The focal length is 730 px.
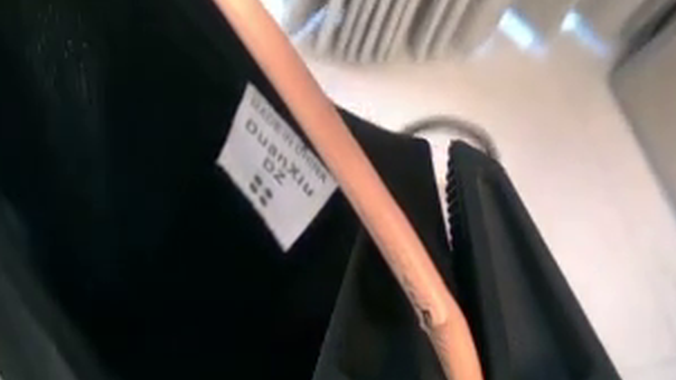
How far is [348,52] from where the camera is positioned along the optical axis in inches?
59.86

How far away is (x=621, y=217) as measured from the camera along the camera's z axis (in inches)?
62.41

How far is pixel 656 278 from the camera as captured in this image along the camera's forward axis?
153.3cm

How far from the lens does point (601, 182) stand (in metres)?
1.62

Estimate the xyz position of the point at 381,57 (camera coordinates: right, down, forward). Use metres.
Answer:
(0.099, -0.288, 1.559)

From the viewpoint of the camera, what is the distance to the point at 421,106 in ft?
5.15

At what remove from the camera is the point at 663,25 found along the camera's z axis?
1.60m

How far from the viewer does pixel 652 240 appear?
1575mm

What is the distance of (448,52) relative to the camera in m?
1.63

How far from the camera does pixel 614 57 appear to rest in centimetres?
178.1
